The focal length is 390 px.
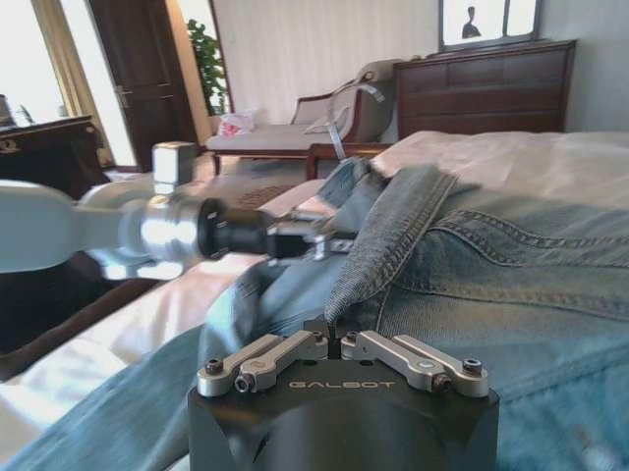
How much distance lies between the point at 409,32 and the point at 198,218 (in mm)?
3426

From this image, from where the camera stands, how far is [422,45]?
125.79 inches

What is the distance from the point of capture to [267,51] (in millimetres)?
3992

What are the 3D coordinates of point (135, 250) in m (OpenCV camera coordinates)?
(-0.184, 0.014, 0.406)

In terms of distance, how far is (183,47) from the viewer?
4727mm

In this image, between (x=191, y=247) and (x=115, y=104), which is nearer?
(x=191, y=247)

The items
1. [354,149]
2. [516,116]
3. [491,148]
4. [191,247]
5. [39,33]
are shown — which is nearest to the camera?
[191,247]

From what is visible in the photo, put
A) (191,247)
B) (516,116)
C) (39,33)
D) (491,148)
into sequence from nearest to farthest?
(191,247) < (491,148) < (516,116) < (39,33)

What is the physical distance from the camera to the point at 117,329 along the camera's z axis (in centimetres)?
53.2

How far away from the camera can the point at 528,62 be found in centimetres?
247.5

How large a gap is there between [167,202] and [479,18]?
3.290 m

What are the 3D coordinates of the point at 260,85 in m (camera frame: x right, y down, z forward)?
(-0.533, -1.665, 4.208)

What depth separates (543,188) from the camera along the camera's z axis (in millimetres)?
865

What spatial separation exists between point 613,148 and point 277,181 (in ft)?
9.114

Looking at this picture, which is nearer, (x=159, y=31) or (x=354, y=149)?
(x=354, y=149)

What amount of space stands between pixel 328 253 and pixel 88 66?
189.00 inches

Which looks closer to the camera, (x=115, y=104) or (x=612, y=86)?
(x=612, y=86)

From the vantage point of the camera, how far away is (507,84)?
8.481 ft

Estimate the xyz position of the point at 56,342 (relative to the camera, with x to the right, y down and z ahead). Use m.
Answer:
(-0.347, 0.145, 0.523)

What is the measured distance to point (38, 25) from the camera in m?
3.710

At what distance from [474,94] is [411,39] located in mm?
885

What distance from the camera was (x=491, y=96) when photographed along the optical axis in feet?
8.733

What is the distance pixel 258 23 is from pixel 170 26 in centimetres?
135.1
